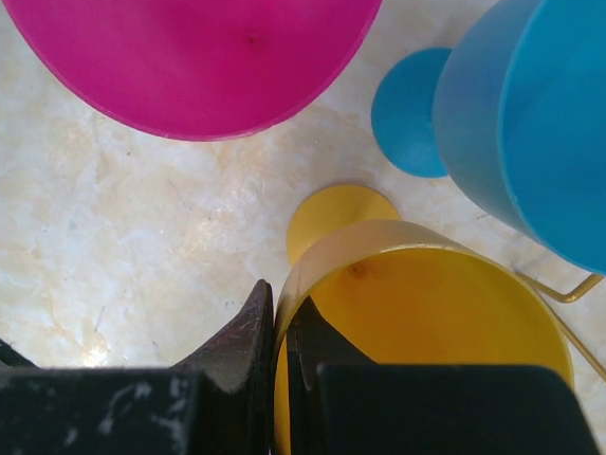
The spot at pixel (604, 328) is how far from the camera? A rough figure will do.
28 centimetres
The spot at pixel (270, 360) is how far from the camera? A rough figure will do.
8 centimetres
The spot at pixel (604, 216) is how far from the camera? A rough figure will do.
12 centimetres
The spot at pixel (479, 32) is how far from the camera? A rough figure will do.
11 centimetres
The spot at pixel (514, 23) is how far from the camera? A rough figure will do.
9 centimetres
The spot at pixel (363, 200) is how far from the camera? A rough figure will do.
26 centimetres
